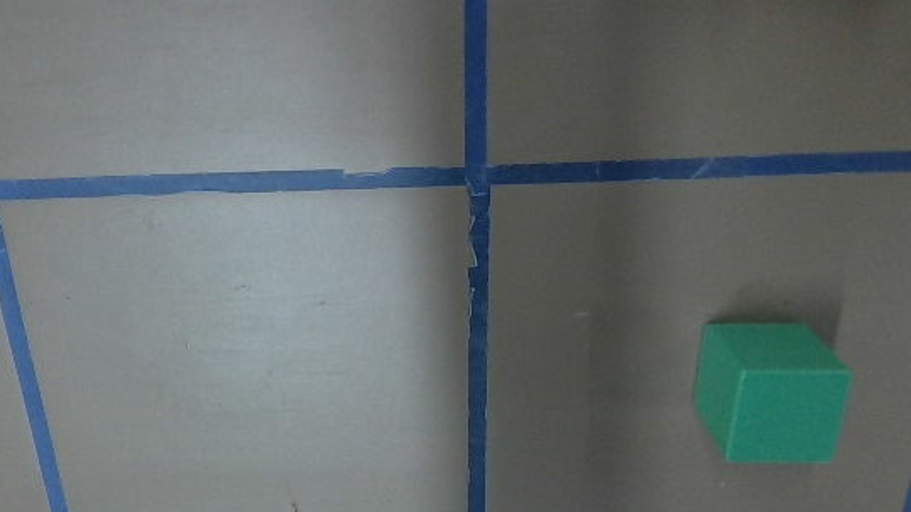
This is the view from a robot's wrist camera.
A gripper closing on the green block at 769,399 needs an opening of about 6.8 centimetres.
